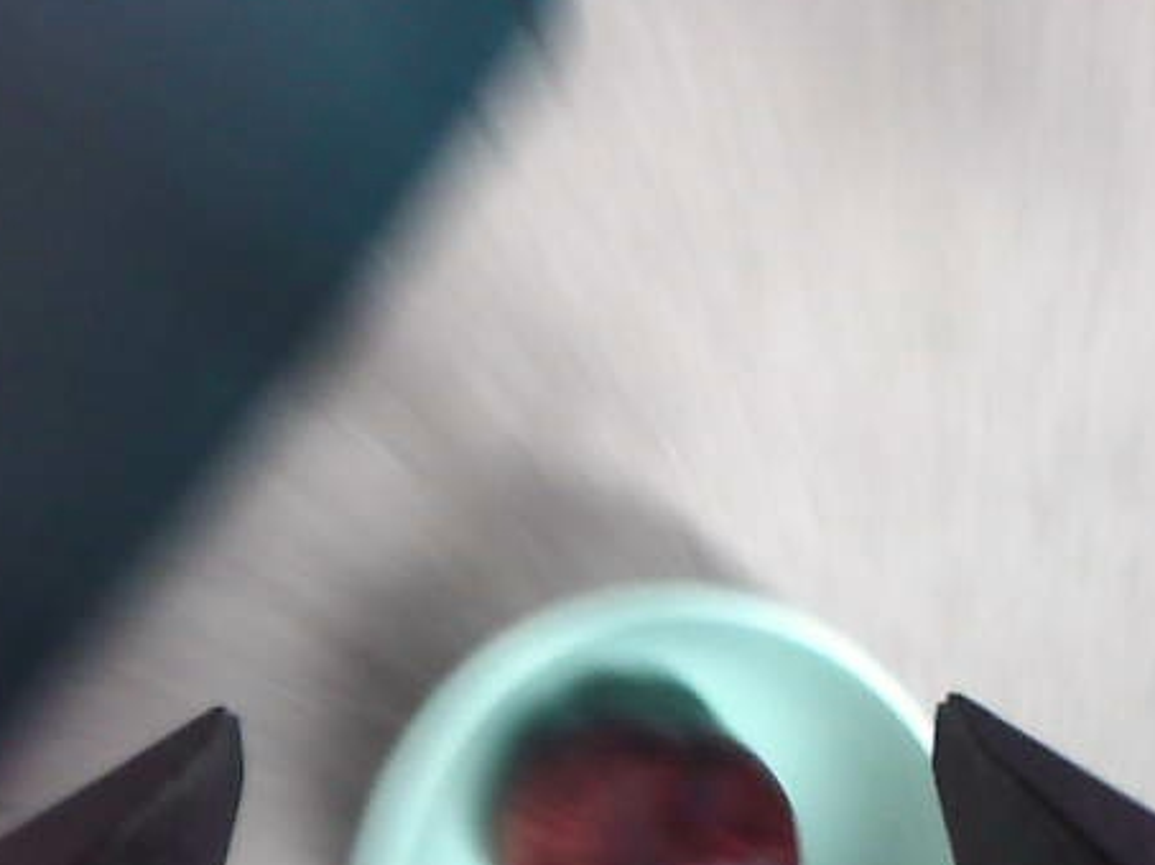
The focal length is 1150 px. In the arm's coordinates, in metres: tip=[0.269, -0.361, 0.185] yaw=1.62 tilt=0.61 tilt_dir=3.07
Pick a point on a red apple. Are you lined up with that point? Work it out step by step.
Red apple: pixel (651, 848)
Where the gripper would land if it went straight down: (555, 741)
Offset right in the picture ≈ 0.017 m
Offset up in the picture ≈ -0.020 m
Picture right, in the arm's axes = (cos(yaw), sin(yaw)) = (cos(1.62), sin(1.62)) = (-0.049, 0.999)
Picture up, in the arm's axes = (-sin(yaw), cos(yaw)) = (-0.999, -0.049)
Move = offset right · picture right + offset up · picture up = 0.017 · (-0.049, 0.999) + (-0.020) · (-0.999, -0.049) = (0.019, 0.018) m
New position = tip + move = (0.269, -0.361) + (0.019, 0.018) = (0.288, -0.343) m
Length of the move = √(0.019² + 0.018²) = 0.026 m
Lined up (within 0.02 m)? 0.026 ≥ 0.02, so no
